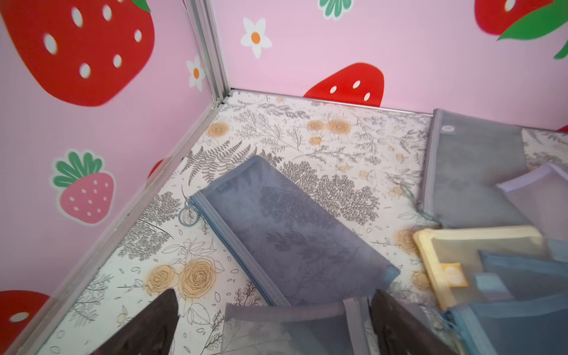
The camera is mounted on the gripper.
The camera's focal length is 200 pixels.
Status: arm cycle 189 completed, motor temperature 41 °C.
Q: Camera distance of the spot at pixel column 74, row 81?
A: about 240 millimetres
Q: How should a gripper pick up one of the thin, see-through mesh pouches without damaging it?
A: Pinch it gently by its firmer edge strip and lift slowly so the mesh doesn't snag or tear.
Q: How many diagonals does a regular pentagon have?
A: Five diagonals
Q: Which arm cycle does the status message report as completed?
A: Cycle 189
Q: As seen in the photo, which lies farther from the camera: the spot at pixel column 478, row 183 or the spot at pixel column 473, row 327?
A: the spot at pixel column 478, row 183
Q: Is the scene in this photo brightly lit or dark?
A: The scene is brightly lit, with the patterns clearly visible.
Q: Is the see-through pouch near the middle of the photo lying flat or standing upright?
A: It is lying flat on the floral surface.
